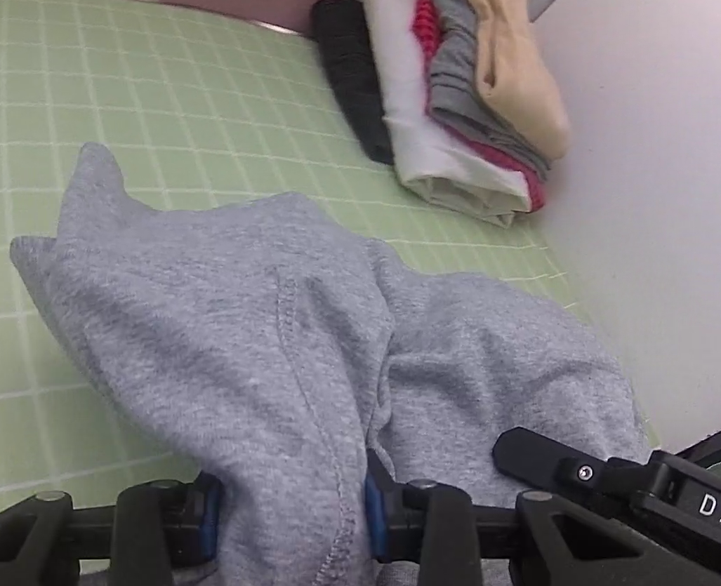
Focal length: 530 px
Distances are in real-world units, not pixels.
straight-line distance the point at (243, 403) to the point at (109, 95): 0.367 metres
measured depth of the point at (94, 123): 0.348 metres
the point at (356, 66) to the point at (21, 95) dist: 0.393 metres
